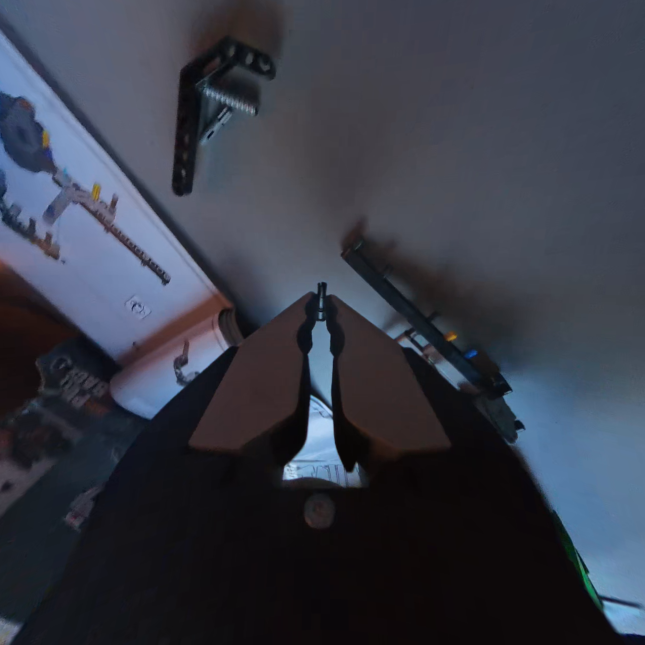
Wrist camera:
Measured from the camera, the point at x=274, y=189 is 15.5 centimeters away.
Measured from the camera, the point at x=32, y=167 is 16.1 centimeters away.
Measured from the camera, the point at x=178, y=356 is 18.4 centimeters away.
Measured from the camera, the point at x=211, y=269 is 18.4 centimeters away.
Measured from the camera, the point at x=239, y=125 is 14.2 centimeters away.
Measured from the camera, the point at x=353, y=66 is 12.6 centimeters away.
